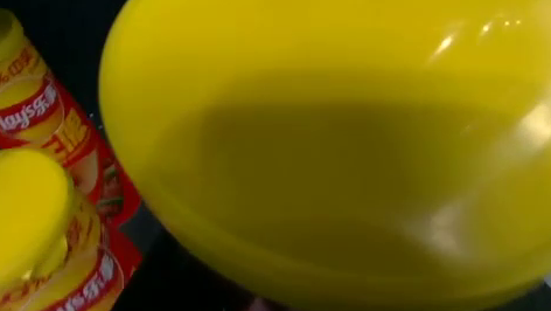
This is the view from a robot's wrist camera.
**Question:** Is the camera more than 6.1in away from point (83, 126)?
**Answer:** Yes

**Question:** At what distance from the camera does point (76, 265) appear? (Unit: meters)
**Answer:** 0.165m

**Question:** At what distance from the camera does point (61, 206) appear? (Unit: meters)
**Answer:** 0.156m

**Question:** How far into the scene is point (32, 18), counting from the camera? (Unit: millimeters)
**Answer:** 362mm

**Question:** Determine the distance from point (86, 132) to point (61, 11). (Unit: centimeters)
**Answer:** 13.8cm

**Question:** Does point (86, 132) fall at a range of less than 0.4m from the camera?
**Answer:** Yes

